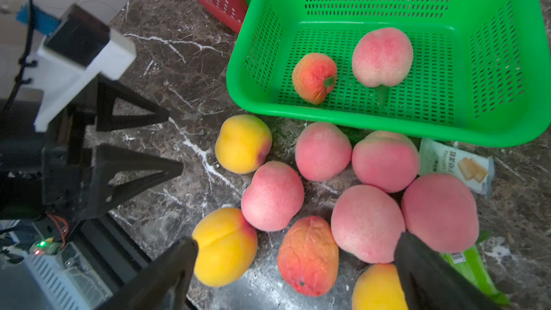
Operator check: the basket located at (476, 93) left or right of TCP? I'd say right.
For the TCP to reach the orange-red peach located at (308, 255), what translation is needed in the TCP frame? 1.0cm right, 12.9cm down and 8.1cm forward in the gripper frame.
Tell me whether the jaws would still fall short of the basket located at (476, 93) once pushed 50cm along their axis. No
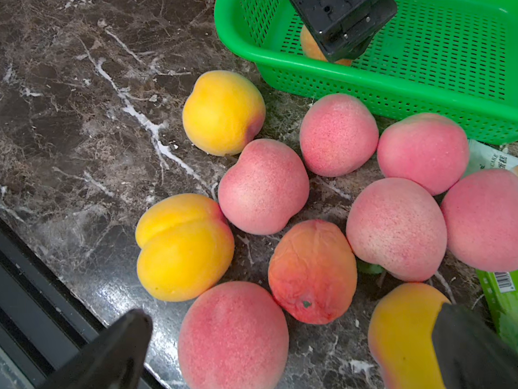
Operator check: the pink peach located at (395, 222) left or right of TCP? I'd say right.
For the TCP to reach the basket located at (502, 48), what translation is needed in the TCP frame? 26.3cm right, 2.7cm up and 33.8cm forward in the gripper frame.
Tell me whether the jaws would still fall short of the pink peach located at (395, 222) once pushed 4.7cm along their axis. Yes
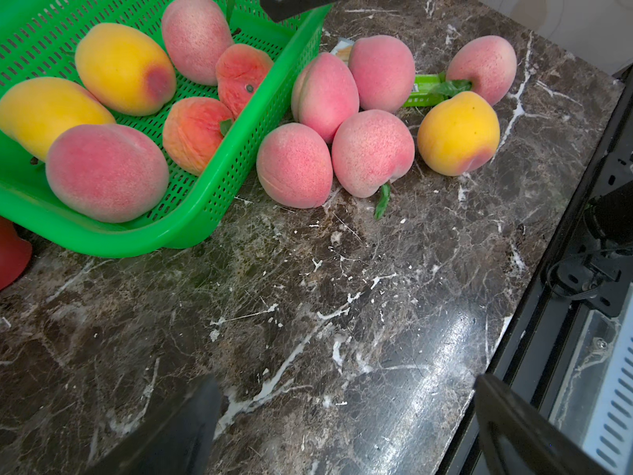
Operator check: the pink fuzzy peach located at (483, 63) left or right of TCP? I'd say right.
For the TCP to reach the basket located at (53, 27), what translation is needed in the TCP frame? 29.2cm left, 14.2cm up and 26.3cm forward in the gripper frame.
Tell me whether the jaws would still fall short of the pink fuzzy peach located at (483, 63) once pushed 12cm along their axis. Yes
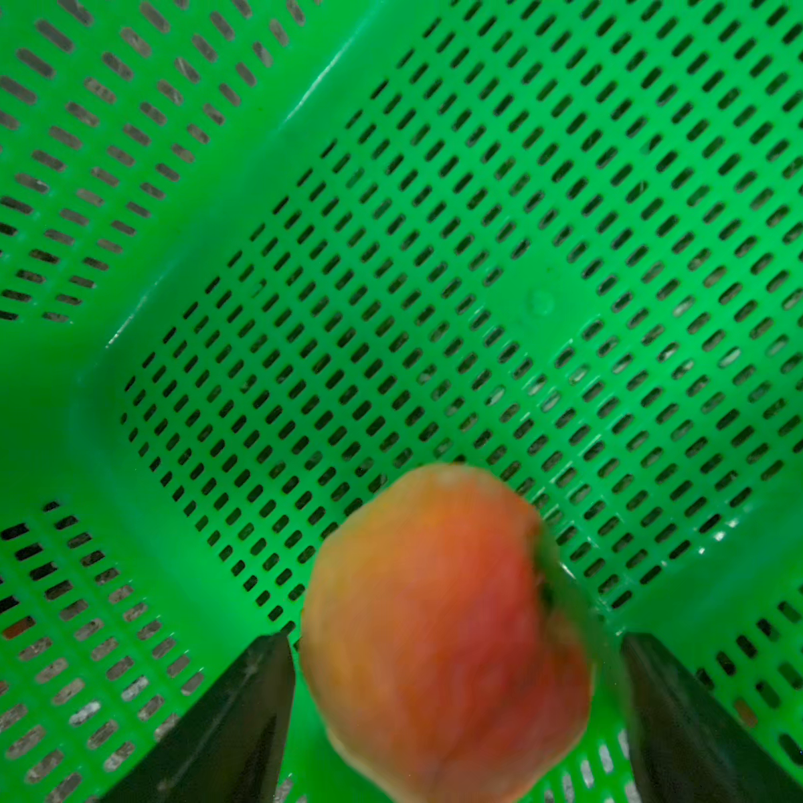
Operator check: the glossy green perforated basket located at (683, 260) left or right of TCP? I'd say right.
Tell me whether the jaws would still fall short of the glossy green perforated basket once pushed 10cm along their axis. No
